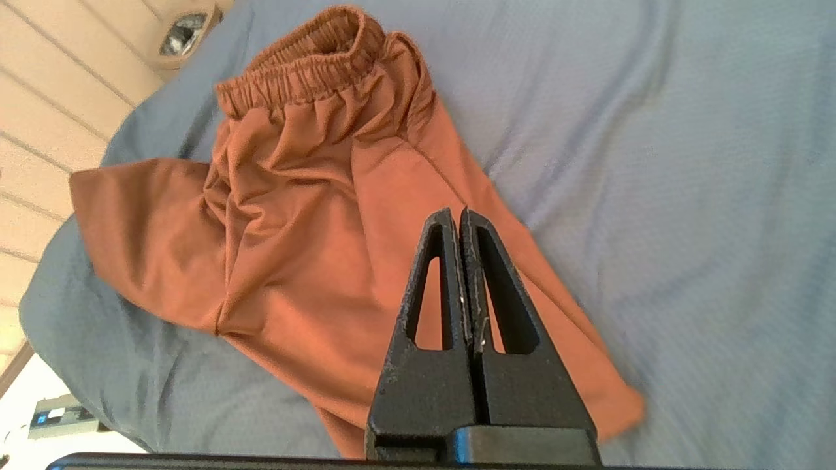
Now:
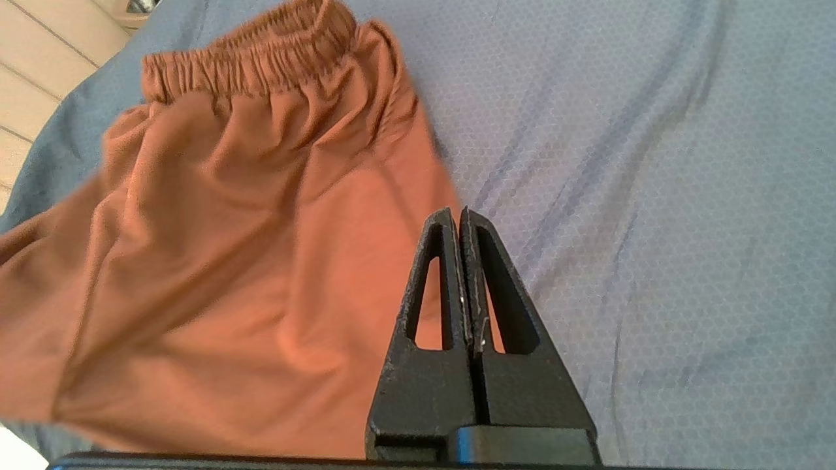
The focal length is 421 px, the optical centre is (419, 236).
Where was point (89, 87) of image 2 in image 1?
[148, 106]
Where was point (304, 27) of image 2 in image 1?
[339, 42]
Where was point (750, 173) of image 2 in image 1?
[698, 141]
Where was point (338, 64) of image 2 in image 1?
[370, 72]
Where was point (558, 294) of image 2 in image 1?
[550, 241]
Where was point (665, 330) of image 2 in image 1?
[638, 264]
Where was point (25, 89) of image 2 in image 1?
[71, 122]
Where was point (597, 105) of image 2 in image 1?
[575, 97]
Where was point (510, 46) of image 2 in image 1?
[503, 57]
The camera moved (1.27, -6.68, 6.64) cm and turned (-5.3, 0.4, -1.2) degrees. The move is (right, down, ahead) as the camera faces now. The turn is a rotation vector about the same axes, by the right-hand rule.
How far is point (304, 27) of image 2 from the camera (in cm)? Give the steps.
Same point in image 1: (339, 42)
Lens distortion: small
With the camera's turn undone = (339, 42) rotated by (5.3, -0.4, 1.2) degrees = (337, -10)
Shift in y = -10 − 27 = -37 px
Pixels from centre = -10 − 236 = -246 px
Depth = (focal length × move down − pixels from centre × move ahead) ÷ shift = (421 × (-6.68) − (-246) × 6.64) ÷ (-37) = (-2812.28 − (-1633.44)) ÷ (-37) = -1178.84 ÷ (-37) = 31.9 cm
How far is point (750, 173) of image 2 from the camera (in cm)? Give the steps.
Same point in image 1: (698, 141)
Lens distortion: small
With the camera's turn undone = (698, 141) rotated by (5.3, -0.4, 1.2) degrees = (703, 106)
Shift in y = 106 − 173 = -67 px
Pixels from centre = 106 − 236 = -130 px
Depth = (focal length × move down − pixels from centre × move ahead) ÷ shift = (421 × (-6.68) − (-130) × 6.64) ÷ (-67) = (-2812.28 − (-863.2)) ÷ (-67) = -1949.08 ÷ (-67) = 29.1 cm
